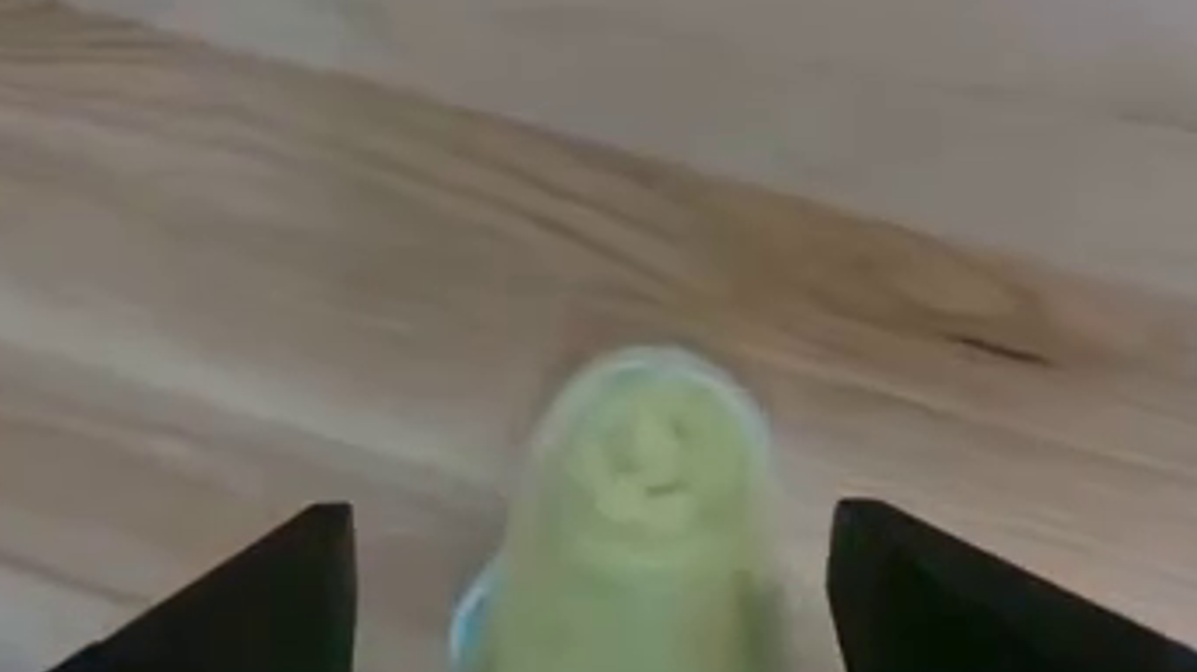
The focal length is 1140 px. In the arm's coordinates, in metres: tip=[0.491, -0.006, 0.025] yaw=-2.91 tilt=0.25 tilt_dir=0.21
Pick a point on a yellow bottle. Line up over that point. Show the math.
Yellow bottle: at (645, 484)
Going straight down, the gripper lands at: (638, 467)
Offset right in the picture ≈ 0.001 m
Offset up in the picture ≈ -0.002 m
Picture right, in the arm's axes = (cos(yaw), sin(yaw)) = (cos(-2.91), sin(-2.91)) = (-0.973, -0.230)
Picture up, in the arm's axes = (-sin(yaw), cos(yaw)) = (0.230, -0.973)
Move = offset right * picture right + offset up * picture up = 0.001 * (-0.973, -0.230) + (-0.002) * (0.230, -0.973) = (-0.001, 0.002) m
Target = tip + move = (0.491, -0.006) + (-0.001, 0.002) = (0.490, -0.004) m
Length of the move = sqrt((-0.001)^2 + 0.002^2) = 0.002 m
Already lined up (within 0.02 m)? 0.002 < 0.02, so yes
